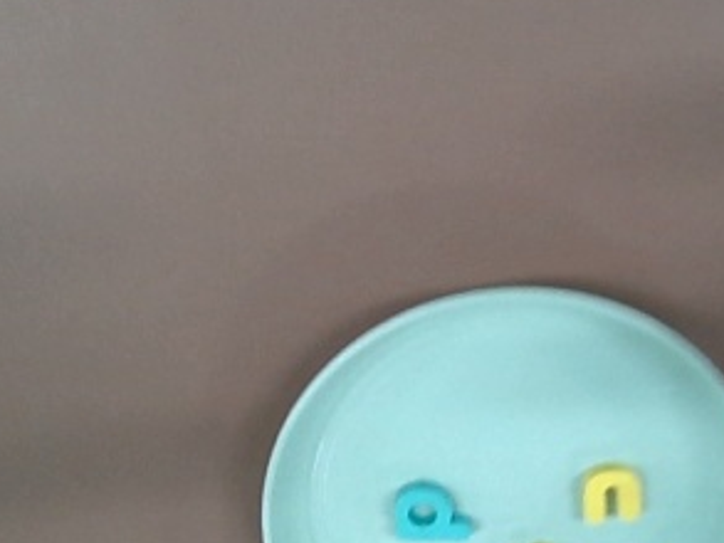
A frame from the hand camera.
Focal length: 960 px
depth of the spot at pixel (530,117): 34.9 cm
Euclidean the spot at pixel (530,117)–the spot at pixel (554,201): 3.3 cm
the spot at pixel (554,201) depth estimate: 35.6 cm
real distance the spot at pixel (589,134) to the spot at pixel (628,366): 9.1 cm
